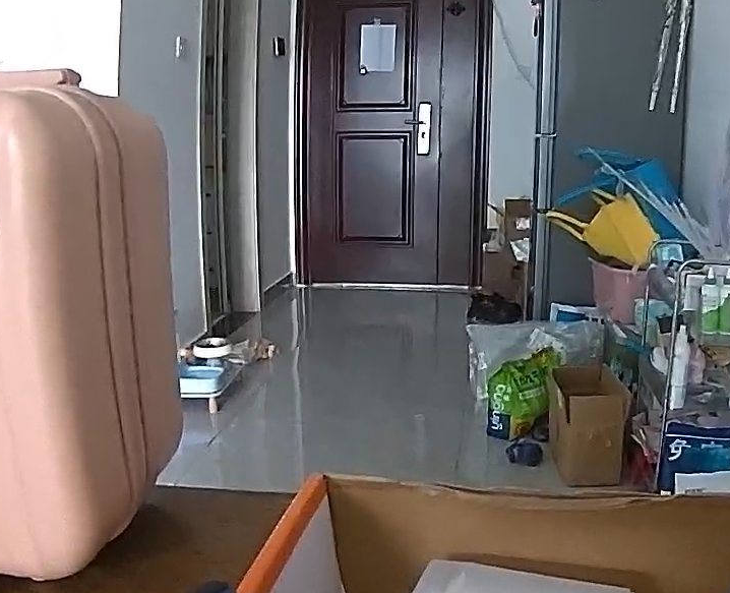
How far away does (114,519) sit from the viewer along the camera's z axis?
0.34 meters

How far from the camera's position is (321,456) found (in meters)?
2.39

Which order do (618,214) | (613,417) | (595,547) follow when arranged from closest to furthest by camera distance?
1. (595,547)
2. (613,417)
3. (618,214)

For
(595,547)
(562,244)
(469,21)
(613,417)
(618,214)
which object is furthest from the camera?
(469,21)

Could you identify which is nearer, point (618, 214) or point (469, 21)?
point (618, 214)

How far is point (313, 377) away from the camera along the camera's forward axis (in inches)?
124.49

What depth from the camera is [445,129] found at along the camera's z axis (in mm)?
4504

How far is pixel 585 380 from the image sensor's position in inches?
88.53

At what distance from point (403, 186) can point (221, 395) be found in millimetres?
2172

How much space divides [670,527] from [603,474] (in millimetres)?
1872

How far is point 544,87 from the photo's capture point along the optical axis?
9.008ft

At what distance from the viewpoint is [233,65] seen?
3.85 meters

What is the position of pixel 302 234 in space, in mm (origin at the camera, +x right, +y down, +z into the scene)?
(-395, -391, 4765)

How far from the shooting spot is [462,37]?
4381 mm

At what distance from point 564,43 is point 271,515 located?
8.617 feet

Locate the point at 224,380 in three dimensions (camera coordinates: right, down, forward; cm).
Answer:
(-53.1, 30.5, 281.6)

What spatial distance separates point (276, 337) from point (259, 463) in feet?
4.80

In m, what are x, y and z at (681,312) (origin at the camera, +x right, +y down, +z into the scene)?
(0.777, 0.028, 1.768)

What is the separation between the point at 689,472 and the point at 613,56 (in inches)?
67.08

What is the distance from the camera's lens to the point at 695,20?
8.152ft

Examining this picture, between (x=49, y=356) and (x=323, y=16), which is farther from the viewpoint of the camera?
(x=323, y=16)

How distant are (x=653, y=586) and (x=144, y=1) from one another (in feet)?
9.18

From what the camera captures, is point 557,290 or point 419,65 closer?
point 557,290
